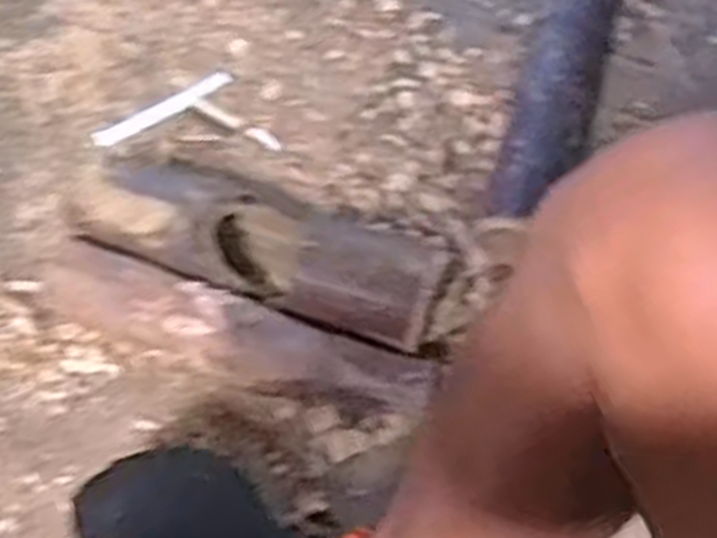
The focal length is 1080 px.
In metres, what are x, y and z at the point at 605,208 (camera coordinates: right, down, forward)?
(0.085, -0.021, 0.370)

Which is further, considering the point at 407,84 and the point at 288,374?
the point at 407,84

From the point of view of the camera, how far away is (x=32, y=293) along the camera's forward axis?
81.1 centimetres

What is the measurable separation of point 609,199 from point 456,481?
0.602 ft

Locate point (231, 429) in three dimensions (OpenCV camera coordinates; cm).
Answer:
(-8.9, 11.1, 79.2)

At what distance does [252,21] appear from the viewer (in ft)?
3.050

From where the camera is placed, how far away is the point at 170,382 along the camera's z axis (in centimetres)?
78.9

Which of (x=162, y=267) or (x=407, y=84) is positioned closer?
(x=162, y=267)

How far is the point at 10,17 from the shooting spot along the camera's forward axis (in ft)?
3.022

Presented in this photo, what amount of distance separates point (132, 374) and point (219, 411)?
68mm

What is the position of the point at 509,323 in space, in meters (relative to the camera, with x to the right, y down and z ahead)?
(0.063, 0.022, 0.453)

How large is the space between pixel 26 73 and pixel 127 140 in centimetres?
11.6

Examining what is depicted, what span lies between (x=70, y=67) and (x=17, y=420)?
0.299 metres

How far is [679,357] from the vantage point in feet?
1.166

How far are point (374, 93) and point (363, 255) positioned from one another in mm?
188

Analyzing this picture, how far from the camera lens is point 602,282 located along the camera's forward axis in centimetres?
37.2

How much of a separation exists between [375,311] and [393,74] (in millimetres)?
235

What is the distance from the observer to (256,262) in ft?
2.743

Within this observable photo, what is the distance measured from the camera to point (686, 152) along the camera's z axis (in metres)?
0.358

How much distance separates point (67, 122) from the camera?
34.93 inches
